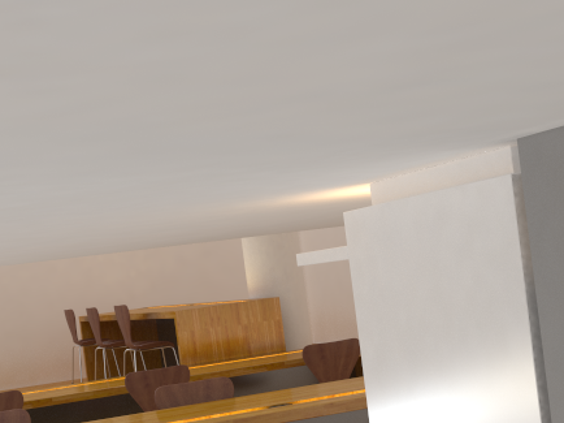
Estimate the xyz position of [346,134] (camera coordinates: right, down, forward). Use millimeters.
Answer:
(43, -51, 792)

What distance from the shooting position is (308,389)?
5.22m

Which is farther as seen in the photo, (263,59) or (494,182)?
(494,182)

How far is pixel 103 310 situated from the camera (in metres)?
11.2

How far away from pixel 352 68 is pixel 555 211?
0.48 meters

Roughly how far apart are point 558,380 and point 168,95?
0.56m

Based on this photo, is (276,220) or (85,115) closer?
(85,115)

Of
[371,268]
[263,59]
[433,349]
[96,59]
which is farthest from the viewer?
[371,268]

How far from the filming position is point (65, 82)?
466mm

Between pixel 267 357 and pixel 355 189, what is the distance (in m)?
6.28

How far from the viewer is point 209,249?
38.3 feet

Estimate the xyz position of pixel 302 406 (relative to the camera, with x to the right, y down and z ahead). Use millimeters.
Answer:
(82, 783, 4597)

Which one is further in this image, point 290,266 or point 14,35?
point 290,266

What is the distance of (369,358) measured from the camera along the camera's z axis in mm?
1307

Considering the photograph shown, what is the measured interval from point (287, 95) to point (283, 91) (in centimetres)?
1

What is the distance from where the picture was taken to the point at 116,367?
10672mm

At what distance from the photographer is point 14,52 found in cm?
40

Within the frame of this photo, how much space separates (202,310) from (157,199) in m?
6.67

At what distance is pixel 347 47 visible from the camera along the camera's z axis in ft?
1.56

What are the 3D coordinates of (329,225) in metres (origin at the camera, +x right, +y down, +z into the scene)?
(0.10, 0.03, 2.52)

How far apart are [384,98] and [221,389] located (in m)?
4.85

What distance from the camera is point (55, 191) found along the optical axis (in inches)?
36.1

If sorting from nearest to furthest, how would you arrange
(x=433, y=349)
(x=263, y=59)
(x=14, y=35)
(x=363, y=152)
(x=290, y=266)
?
1. (x=14, y=35)
2. (x=263, y=59)
3. (x=363, y=152)
4. (x=433, y=349)
5. (x=290, y=266)
